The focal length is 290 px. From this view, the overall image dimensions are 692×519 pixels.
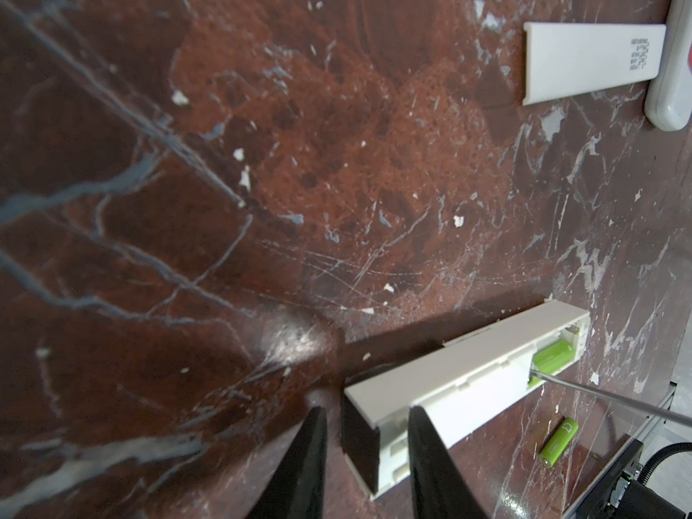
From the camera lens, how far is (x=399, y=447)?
95 millimetres

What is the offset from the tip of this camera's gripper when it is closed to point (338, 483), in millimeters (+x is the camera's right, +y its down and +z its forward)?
(-9, 33, 23)

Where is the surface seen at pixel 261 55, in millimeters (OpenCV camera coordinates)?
(-21, -47, 74)

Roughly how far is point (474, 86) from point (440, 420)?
4.74 inches

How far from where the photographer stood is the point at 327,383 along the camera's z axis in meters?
0.10

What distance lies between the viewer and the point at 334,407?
4.25 inches

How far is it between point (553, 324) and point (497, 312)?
2.9cm

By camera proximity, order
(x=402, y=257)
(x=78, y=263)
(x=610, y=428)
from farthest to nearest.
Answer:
(x=610, y=428), (x=402, y=257), (x=78, y=263)

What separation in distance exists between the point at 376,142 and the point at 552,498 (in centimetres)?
35.3

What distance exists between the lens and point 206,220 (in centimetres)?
7.6

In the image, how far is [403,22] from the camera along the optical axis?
0.09 m

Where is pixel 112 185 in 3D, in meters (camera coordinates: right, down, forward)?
(-0.049, -0.015, 0.066)

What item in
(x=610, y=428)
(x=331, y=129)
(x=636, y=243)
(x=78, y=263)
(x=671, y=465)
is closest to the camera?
(x=78, y=263)

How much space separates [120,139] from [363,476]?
0.11 metres

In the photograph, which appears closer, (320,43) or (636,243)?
(320,43)

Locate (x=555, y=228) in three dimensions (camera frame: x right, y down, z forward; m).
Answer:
(0.124, -0.017, 0.163)

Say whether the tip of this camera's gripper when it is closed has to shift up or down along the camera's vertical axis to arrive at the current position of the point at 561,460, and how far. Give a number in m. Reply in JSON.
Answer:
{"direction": "down", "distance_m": 0.122}

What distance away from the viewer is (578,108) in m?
0.15

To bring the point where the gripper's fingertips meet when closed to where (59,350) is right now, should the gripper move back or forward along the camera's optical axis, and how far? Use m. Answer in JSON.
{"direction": "back", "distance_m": 0.027}

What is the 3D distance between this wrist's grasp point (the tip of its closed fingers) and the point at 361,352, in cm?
2.3

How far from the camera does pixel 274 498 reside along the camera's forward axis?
0.06 meters

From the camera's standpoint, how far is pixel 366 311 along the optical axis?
10.6 cm

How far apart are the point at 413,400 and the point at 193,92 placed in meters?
0.10

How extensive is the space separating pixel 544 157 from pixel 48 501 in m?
0.21

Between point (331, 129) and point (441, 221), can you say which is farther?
point (441, 221)

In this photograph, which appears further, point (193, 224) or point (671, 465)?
point (671, 465)

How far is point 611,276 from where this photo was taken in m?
0.23
